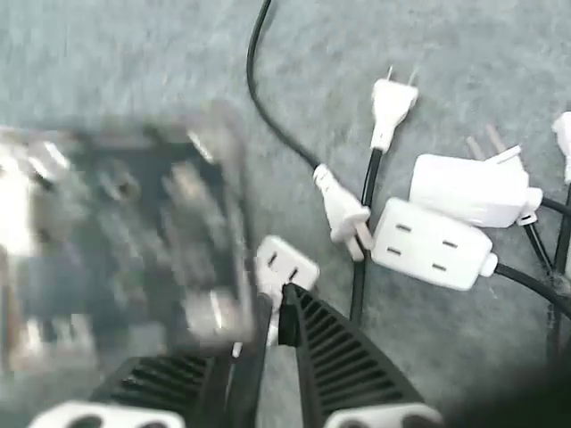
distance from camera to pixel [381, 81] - 9 in
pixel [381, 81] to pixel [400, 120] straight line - 1 in
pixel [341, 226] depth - 8 in
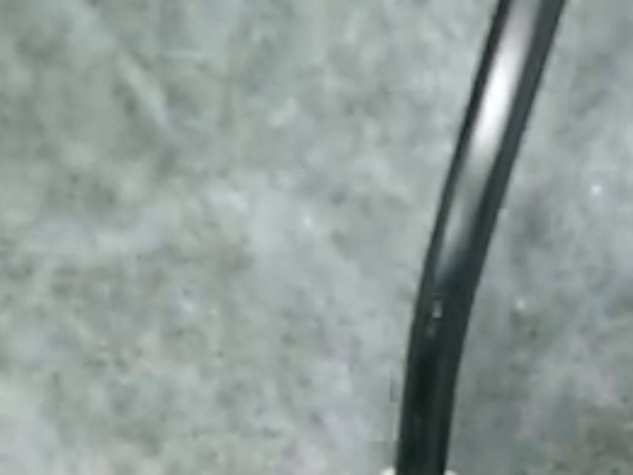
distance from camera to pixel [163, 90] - 5 in
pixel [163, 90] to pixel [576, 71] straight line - 2 in
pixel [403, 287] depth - 5 in
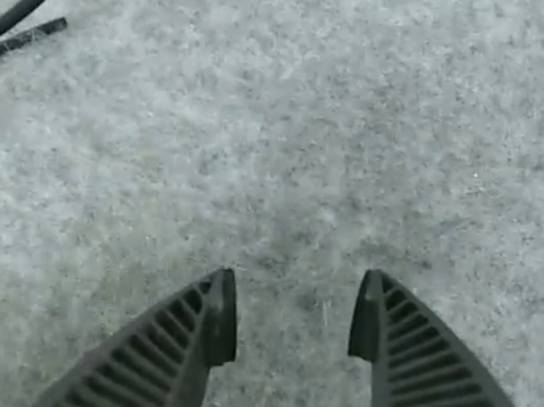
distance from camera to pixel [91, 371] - 4 in
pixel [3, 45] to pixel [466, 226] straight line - 6 in
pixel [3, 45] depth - 7 in
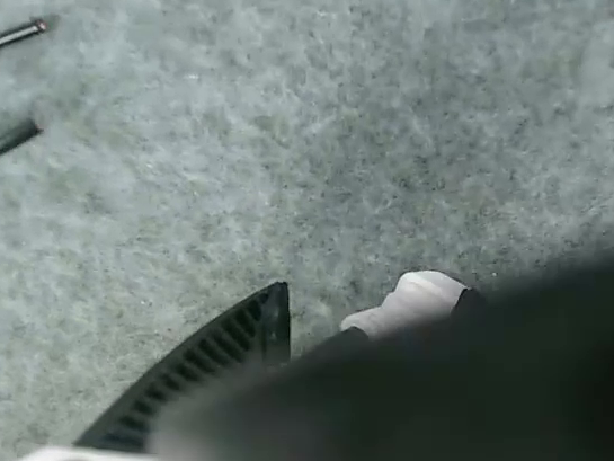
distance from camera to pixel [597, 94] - 6 in
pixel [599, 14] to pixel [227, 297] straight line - 5 in
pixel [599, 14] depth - 5 in
